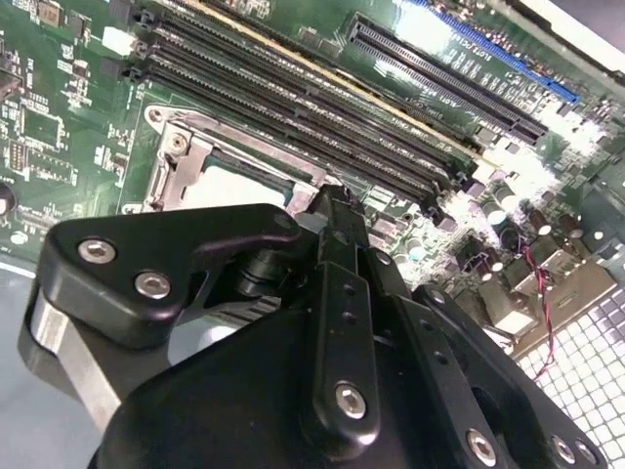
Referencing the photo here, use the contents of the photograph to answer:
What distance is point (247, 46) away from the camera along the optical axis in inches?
5.73

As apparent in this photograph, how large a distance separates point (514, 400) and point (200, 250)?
0.079 m

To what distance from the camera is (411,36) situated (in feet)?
0.472

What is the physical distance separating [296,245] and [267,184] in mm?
74

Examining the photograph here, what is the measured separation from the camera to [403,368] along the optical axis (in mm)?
83

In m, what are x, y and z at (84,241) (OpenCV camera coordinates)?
(-0.041, 0.002, 0.070)

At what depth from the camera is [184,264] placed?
0.255 ft

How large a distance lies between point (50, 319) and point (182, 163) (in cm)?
11.3

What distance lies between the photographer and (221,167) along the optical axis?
0.565 ft

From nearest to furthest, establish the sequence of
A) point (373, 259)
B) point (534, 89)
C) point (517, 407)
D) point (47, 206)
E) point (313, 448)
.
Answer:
point (313, 448)
point (517, 407)
point (373, 259)
point (534, 89)
point (47, 206)

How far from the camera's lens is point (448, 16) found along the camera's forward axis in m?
0.138

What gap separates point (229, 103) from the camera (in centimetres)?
15.8

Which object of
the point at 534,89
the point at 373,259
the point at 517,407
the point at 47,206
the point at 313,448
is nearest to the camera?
the point at 313,448

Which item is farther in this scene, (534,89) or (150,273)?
(534,89)

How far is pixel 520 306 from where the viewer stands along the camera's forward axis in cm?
19.8

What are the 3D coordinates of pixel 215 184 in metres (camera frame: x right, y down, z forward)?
(-0.043, -0.022, 0.177)

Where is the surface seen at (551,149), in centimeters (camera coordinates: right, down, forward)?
(10.7, -3.7, 17.1)

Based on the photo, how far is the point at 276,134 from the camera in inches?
6.55

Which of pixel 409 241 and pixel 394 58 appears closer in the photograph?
pixel 394 58

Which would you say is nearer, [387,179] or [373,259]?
[373,259]

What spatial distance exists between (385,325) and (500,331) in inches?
5.41

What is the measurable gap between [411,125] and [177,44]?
99 millimetres

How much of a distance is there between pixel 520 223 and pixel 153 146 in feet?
0.592
